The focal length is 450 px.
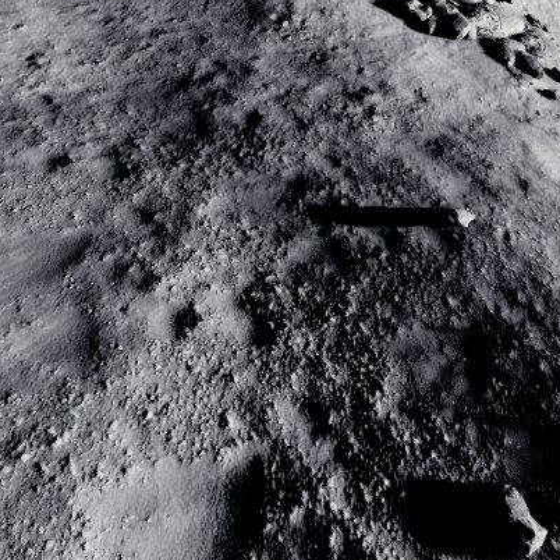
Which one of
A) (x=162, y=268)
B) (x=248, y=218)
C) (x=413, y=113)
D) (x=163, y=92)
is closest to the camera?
(x=162, y=268)

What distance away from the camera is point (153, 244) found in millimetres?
6479

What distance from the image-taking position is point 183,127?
30.2 ft

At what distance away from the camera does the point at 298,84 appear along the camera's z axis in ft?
37.1

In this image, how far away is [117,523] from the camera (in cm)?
352

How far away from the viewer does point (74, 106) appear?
900 cm

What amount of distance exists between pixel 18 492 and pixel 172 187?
544 centimetres

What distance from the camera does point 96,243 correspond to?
247 inches

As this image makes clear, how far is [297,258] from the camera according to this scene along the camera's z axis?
7.12 m

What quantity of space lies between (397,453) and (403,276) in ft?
10.3

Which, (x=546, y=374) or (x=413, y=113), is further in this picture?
(x=413, y=113)

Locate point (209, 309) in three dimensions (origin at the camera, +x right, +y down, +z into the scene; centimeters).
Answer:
(-94, 41, 575)

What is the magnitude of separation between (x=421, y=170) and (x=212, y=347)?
6.43m

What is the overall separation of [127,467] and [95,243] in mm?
3504

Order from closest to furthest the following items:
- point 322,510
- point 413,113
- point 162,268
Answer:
point 322,510 → point 162,268 → point 413,113

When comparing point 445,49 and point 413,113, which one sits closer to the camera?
point 413,113

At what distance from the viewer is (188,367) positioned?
4975 millimetres

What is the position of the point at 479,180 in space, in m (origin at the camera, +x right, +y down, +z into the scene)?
(4.06, -1.97, 9.96)

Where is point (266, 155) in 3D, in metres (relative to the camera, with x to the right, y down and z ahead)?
(-0.31, -2.35, 9.03)

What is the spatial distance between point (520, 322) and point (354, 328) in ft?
8.63

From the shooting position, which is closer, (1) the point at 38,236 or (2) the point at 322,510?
(2) the point at 322,510

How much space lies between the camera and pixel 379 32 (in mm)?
14619

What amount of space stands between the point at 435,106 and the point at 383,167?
13.2 ft
